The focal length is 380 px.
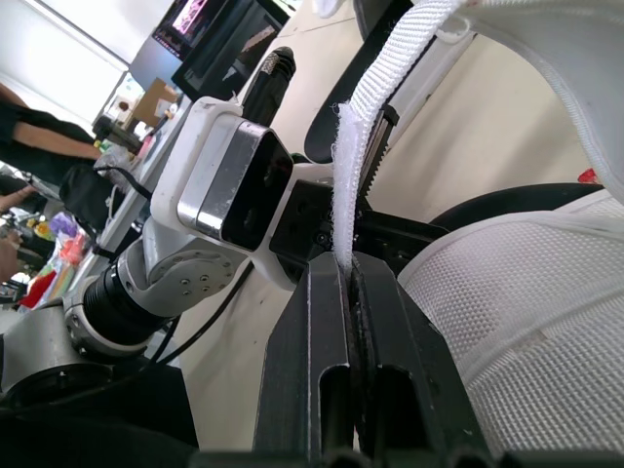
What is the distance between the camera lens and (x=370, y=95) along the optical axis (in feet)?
0.25

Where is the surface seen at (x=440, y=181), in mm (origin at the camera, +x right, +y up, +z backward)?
(69, 31, -208)

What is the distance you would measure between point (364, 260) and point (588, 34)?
2.70 inches

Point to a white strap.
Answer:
(354,165)

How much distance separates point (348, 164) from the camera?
78mm

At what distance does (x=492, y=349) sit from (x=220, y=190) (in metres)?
0.09

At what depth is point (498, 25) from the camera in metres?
0.08

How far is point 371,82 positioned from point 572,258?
66 millimetres

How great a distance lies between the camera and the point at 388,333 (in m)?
0.07

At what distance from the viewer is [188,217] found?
0.407 ft

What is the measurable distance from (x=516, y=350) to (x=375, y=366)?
0.04 m

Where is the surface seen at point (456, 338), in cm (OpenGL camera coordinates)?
(3.6, -2.5, -9.4)

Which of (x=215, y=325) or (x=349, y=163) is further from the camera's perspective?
(x=215, y=325)

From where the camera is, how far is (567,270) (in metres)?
0.09

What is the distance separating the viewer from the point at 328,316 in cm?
6.9

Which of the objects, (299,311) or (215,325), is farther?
(215,325)

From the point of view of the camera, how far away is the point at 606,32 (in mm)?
79

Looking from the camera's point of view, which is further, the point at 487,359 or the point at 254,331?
the point at 254,331
